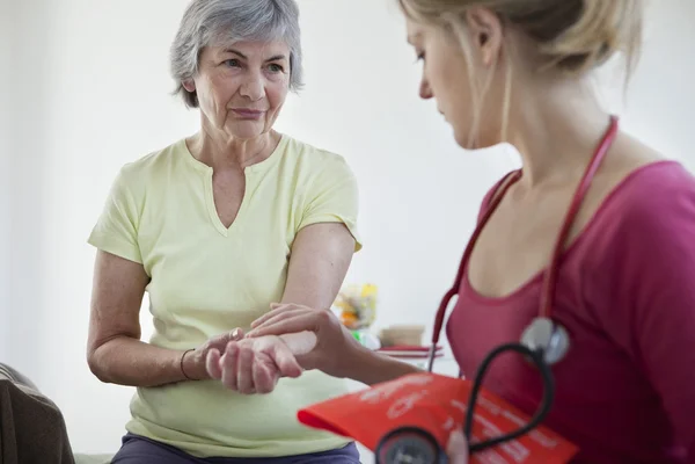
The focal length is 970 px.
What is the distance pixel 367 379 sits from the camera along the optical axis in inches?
52.7

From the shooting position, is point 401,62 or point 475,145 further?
point 401,62

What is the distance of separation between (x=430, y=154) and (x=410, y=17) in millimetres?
2580

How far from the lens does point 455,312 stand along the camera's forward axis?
3.94ft

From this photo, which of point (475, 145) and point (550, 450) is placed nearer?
point (550, 450)

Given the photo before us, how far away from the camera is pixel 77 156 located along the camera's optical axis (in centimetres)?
355

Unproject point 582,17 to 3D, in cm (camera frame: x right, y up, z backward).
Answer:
(25, 23, -104)

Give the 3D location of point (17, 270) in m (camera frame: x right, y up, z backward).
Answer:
(-1.20, -0.14, -3.53)

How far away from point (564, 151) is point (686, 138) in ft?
8.53

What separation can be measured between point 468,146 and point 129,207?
953 millimetres

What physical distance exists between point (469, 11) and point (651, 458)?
1.69 feet

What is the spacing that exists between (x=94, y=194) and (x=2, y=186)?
324 mm

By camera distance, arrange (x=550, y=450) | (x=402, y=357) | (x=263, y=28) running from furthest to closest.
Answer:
(x=402, y=357)
(x=263, y=28)
(x=550, y=450)

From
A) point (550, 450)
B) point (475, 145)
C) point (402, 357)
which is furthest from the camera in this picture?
point (402, 357)

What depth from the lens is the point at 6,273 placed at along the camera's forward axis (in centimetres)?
353

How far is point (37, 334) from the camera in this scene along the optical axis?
3541 millimetres

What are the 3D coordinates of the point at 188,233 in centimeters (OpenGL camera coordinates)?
(-31, 0, -187)

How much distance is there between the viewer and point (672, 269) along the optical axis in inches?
35.7

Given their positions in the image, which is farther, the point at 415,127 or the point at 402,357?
the point at 415,127

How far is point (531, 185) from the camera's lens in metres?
1.16

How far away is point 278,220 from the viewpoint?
187 cm

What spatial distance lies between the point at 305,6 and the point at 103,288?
6.62 feet

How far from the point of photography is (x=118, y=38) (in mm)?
3555
